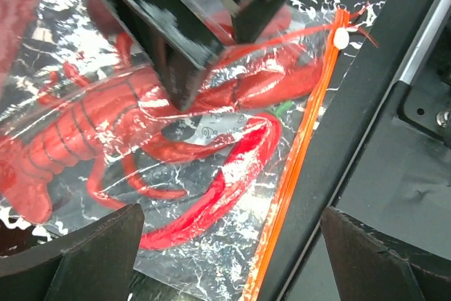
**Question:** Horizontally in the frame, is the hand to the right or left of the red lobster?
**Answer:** Right

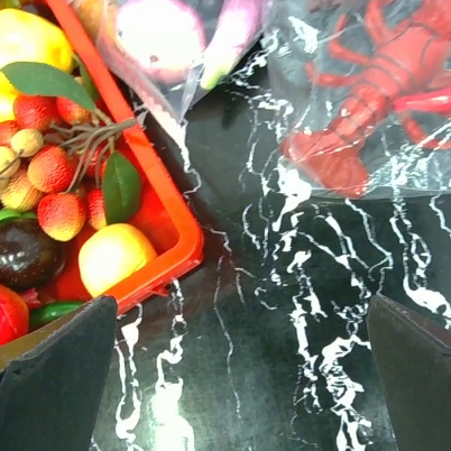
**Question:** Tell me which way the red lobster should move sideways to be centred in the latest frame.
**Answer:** Left

